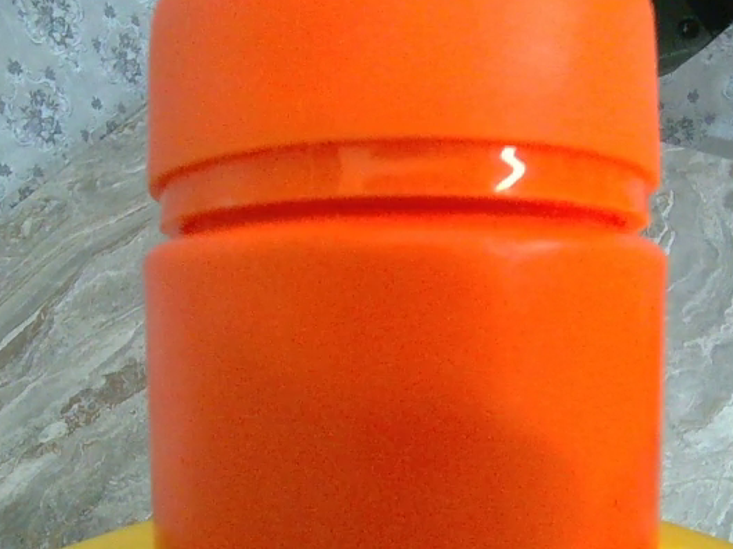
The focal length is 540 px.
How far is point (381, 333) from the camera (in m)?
0.046
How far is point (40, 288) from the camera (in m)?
0.414
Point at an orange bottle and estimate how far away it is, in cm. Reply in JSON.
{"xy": [408, 407], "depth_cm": 4.6}
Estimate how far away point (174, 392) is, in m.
0.055
